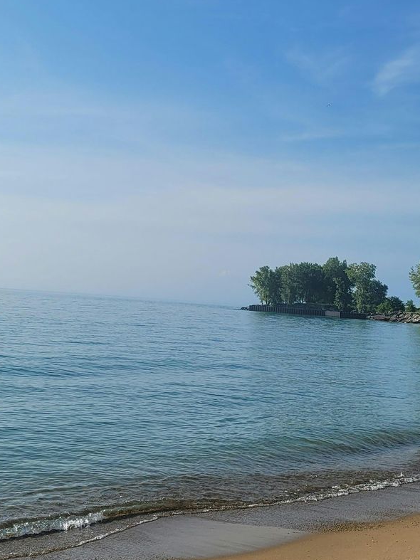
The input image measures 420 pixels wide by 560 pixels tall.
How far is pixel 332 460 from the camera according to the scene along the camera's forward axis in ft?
67.7

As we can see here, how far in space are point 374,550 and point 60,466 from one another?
8762 millimetres

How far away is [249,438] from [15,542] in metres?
11.5

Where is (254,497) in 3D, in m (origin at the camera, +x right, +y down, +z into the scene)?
(1.06, 5.44, 16.19)

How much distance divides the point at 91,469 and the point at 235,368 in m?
28.6

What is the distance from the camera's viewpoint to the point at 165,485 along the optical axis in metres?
16.5

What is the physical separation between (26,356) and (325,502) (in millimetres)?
29906

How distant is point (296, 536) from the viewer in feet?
43.6

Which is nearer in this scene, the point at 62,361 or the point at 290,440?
the point at 290,440

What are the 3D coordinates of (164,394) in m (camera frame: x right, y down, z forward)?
(-2.31, 5.66, 31.02)

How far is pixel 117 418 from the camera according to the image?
24299 millimetres

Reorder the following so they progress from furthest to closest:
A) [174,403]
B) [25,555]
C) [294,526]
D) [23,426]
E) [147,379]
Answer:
[147,379] > [174,403] > [23,426] > [294,526] > [25,555]

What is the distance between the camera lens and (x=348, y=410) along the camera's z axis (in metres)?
29.8

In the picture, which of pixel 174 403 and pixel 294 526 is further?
pixel 174 403

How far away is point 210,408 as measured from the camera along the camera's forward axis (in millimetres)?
27968

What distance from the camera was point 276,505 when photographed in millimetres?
15520

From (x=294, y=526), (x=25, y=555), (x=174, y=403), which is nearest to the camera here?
(x=25, y=555)

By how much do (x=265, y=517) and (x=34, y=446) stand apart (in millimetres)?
8117

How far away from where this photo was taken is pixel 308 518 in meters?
14.6

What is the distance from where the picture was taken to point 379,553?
12.3 meters

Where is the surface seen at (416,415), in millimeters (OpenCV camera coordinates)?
(9377, 6179, 29814)

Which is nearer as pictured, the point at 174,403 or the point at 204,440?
the point at 204,440

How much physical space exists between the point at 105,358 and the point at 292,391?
15535 millimetres
